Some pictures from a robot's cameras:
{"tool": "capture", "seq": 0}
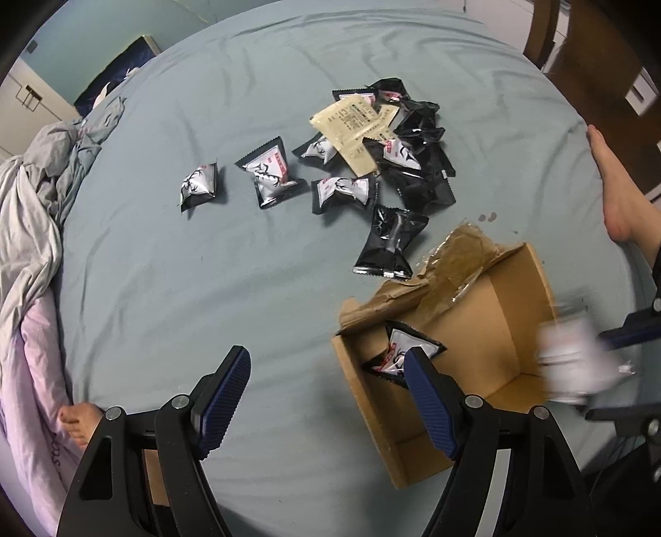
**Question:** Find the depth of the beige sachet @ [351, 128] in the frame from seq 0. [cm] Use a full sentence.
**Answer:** From where the picture was taken, the beige sachet @ [351, 128] in the frame from seq 0 is about 25 centimetres away.

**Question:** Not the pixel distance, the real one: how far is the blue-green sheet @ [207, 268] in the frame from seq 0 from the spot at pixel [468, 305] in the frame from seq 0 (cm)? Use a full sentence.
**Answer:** The vector from the blue-green sheet @ [207, 268] in the frame from seq 0 to the spot at pixel [468, 305] in the frame from seq 0 has a length of 28 centimetres.

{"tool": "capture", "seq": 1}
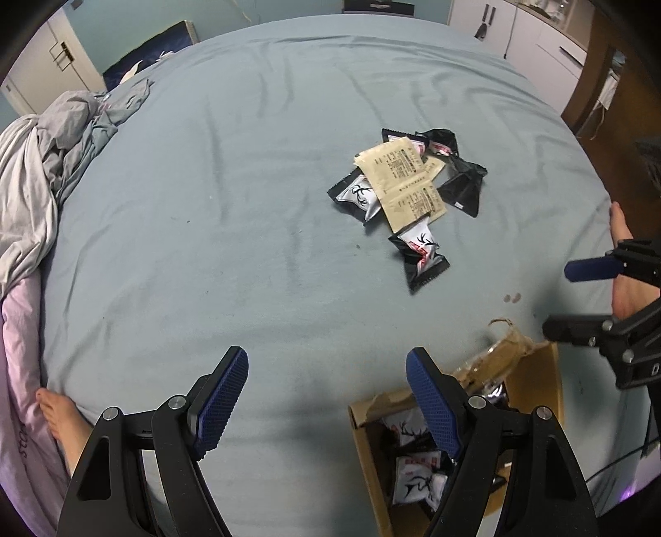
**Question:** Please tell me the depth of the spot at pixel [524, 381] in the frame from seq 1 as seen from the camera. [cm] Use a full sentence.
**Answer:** The z-distance from the camera to the spot at pixel [524, 381] in the frame from seq 1 is 17 centimetres.

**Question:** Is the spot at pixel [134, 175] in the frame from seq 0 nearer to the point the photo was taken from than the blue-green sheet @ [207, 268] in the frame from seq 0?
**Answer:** Nope.

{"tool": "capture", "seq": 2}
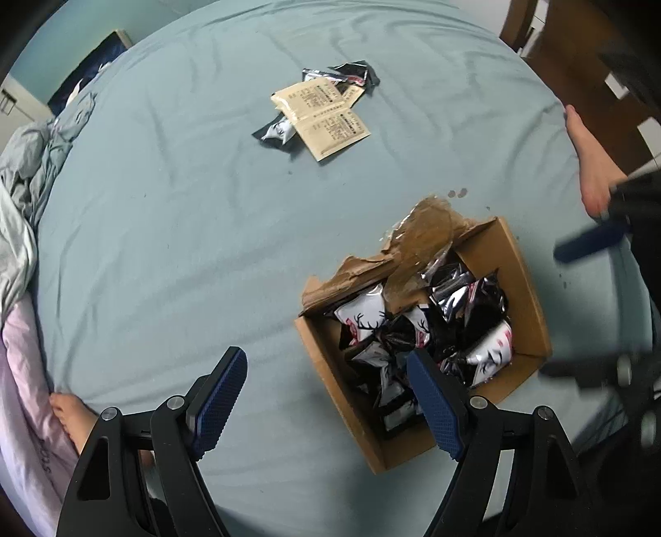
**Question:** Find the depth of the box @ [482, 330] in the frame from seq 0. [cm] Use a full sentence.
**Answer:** Looking through the camera, the box @ [482, 330] in the frame from seq 0 is about 22 centimetres away.

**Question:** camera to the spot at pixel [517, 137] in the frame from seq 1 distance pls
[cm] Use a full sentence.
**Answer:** In camera coordinates, the spot at pixel [517, 137] in the frame from seq 1 has a depth of 30 centimetres.

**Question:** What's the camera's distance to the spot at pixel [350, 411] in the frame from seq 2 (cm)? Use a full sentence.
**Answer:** Relative to the camera, the spot at pixel [350, 411] in the frame from seq 2 sits at a depth of 16 centimetres.

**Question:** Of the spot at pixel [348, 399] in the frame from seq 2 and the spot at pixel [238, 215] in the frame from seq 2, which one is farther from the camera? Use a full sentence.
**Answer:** Given the spot at pixel [238, 215] in the frame from seq 2 and the spot at pixel [348, 399] in the frame from seq 2, the farther one from the lens is the spot at pixel [238, 215] in the frame from seq 2.

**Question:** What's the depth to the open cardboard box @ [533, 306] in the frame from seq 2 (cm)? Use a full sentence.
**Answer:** Seen from the camera, the open cardboard box @ [533, 306] in the frame from seq 2 lies at a depth of 16 centimetres.

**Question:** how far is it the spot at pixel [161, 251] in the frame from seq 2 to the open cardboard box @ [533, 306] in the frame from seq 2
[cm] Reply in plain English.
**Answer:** Straight-line distance, the spot at pixel [161, 251] in the frame from seq 2 to the open cardboard box @ [533, 306] in the frame from seq 2: 37 centimetres.

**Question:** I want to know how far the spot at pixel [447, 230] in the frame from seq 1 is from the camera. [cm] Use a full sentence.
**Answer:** Measured from the camera, the spot at pixel [447, 230] in the frame from seq 1 is 25 centimetres away.

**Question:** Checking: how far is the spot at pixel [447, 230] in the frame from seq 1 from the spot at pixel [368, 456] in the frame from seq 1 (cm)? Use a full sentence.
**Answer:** Going straight from the spot at pixel [447, 230] in the frame from seq 1 to the spot at pixel [368, 456] in the frame from seq 1 covers 23 centimetres.

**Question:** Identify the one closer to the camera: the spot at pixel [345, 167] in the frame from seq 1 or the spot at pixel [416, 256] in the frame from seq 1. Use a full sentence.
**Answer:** The spot at pixel [345, 167] in the frame from seq 1 and the spot at pixel [416, 256] in the frame from seq 1 differ in depth, and the closer of them is the spot at pixel [416, 256] in the frame from seq 1.

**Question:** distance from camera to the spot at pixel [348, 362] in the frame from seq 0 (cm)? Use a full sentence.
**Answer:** The spot at pixel [348, 362] in the frame from seq 0 appears at a camera distance of 17 centimetres.

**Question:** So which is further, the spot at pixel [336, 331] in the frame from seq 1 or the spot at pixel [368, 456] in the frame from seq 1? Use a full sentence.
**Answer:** When the spot at pixel [336, 331] in the frame from seq 1 and the spot at pixel [368, 456] in the frame from seq 1 are compared by camera distance, the farther is the spot at pixel [336, 331] in the frame from seq 1.

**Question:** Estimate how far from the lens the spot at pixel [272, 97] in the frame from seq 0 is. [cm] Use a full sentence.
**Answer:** The distance between the lens and the spot at pixel [272, 97] in the frame from seq 0 is 31 centimetres.

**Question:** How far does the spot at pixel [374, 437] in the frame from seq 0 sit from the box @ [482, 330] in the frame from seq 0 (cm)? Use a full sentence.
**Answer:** Measured point to point, the box @ [482, 330] in the frame from seq 0 and the spot at pixel [374, 437] in the frame from seq 0 are 15 centimetres apart.

